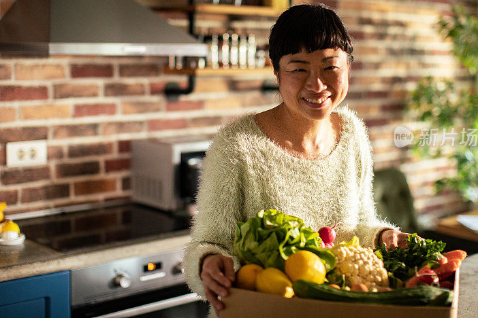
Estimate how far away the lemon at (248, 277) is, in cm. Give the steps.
Opposite edges: (238, 270), (262, 270)
True size ≈ 4.6 cm
Size in pixels = 262 − 238 = 24 px
Focal length ≈ 620 px
Depth = focal length × true size / size in pixels = 620 × 4.6 / 24 = 118.8 cm
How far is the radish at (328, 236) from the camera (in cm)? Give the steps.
Opposite edges: (341, 222), (325, 247)
True size ≈ 6.5 cm
Size in pixels = √((341 − 325)² + (247 − 222)²) = 30 px
Depth = focal length × true size / size in pixels = 620 × 6.5 / 30 = 134.3 cm
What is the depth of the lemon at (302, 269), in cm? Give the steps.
Opposite edges: (284, 266), (325, 267)
True size ≈ 7.5 cm
Size in pixels = √((325 − 284)² + (267 − 266)²) = 41 px
Depth = focal length × true size / size in pixels = 620 × 7.5 / 41 = 113.4 cm
